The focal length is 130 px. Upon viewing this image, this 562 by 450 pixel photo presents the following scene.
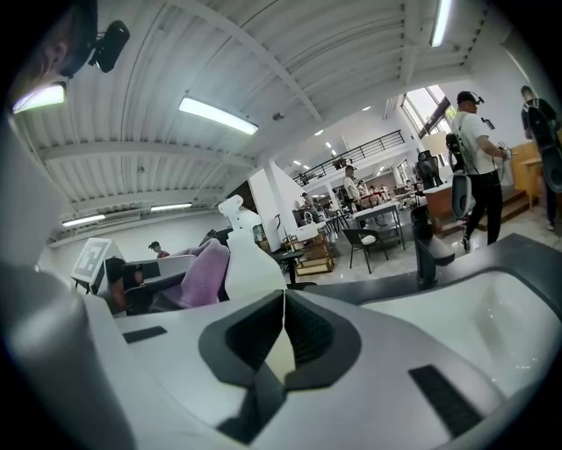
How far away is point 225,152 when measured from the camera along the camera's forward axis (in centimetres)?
259.1

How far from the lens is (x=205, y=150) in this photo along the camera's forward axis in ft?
7.218

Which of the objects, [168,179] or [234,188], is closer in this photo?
[168,179]

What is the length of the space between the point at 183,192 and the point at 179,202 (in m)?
0.373

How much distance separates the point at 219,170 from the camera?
3.173m

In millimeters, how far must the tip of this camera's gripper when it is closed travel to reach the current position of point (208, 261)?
110

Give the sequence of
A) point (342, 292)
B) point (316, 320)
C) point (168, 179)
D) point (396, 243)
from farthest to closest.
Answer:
point (168, 179), point (396, 243), point (342, 292), point (316, 320)

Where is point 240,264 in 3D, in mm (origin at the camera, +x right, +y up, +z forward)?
(-53, -47, 152)

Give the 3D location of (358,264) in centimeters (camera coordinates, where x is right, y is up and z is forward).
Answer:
(122.8, -65.3, 196.9)

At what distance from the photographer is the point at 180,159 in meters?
2.135

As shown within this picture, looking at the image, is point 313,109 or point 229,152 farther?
point 229,152

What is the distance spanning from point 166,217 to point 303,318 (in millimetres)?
5283

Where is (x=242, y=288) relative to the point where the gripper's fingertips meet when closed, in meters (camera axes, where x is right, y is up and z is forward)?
(-0.039, -0.018, 0.030)

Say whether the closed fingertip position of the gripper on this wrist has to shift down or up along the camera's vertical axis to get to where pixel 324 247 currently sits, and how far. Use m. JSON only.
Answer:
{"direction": "down", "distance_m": 0.340}

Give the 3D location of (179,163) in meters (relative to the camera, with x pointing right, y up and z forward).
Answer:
(-2.207, 1.317, 2.219)

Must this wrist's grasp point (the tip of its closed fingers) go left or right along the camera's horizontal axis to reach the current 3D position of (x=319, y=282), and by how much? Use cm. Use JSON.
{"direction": "right", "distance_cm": 56.2}

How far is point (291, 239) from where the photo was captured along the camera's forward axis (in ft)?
9.043

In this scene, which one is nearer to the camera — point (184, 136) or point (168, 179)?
point (184, 136)

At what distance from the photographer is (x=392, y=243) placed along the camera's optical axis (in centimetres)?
205.7

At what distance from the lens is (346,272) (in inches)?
74.89

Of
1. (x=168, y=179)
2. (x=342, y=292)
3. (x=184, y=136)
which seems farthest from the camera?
(x=168, y=179)

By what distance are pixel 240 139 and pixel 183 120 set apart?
1.181 m

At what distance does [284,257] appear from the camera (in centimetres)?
121.8

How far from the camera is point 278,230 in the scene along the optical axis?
3.859 m

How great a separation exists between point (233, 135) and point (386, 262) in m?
3.437

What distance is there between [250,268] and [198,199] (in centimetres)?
468.0

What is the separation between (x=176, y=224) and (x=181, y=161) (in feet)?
8.665
